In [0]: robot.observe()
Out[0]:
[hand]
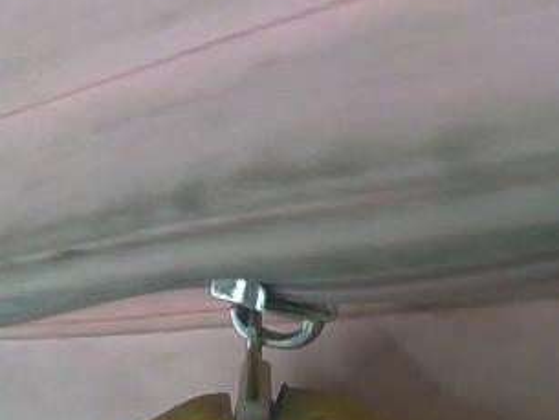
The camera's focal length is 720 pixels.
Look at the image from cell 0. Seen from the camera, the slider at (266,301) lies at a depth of 0.086 m.
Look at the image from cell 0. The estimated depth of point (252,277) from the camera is 0.088 m.
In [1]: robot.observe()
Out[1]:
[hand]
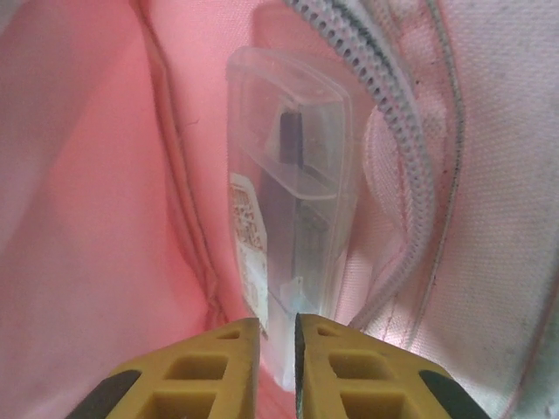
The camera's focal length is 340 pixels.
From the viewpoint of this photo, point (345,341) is 0.075 m away.
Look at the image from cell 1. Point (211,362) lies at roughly 0.072 m from the camera.
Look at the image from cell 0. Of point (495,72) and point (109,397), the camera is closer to point (495,72).
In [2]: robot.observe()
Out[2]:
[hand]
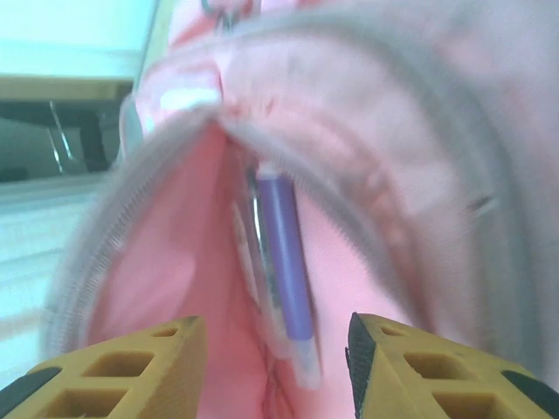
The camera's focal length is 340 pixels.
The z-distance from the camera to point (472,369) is 0.064 m.
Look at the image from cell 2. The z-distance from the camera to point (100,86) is 0.631 m.
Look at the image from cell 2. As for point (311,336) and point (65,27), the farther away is point (65,27).
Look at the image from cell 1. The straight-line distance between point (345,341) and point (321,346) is 0.006 m.
